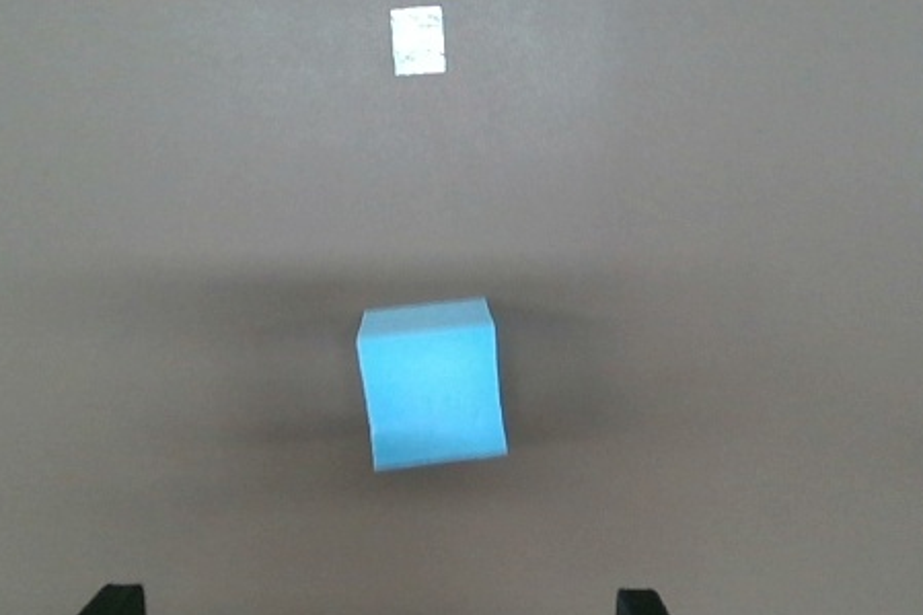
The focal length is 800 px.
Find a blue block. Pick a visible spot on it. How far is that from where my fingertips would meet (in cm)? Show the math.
Where the fingertips would meet: at (384, 604), depth: about 16.4 cm
Blue block: at (424, 354), depth: about 34.8 cm
Forward = object depth - fingertip depth = 34.8 - 16.4 = 18.4 cm
Right of the fingertips: about 0.6 cm
Down from the fingertips: about -4.0 cm
Total distance = sqrt(forward^2 + right^2 + down^2) = sqrt(18.4^2 + 0.6^2 + (-4.0)^2) = 18.8 cm
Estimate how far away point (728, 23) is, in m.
0.378
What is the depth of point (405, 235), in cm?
39.4
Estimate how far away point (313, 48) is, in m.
0.374
